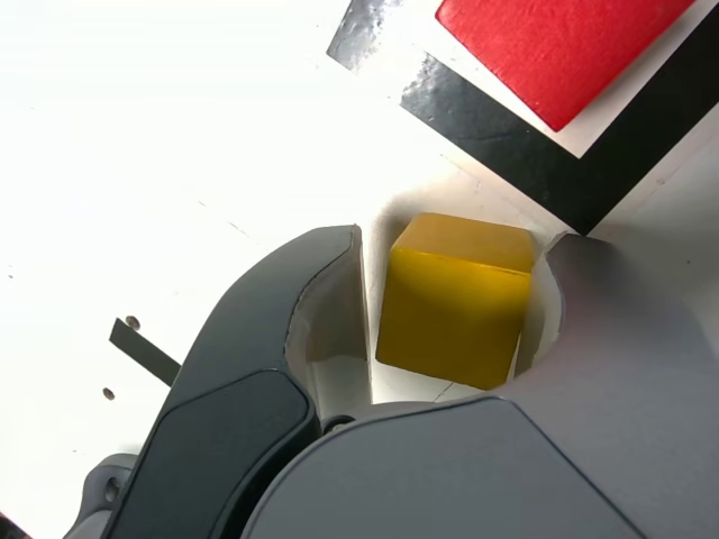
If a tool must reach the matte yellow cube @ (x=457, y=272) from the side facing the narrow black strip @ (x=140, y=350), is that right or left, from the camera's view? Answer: left
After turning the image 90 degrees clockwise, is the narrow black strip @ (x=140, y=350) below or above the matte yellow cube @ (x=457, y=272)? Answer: above
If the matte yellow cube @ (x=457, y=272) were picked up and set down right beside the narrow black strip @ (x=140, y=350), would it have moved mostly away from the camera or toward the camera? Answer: away from the camera
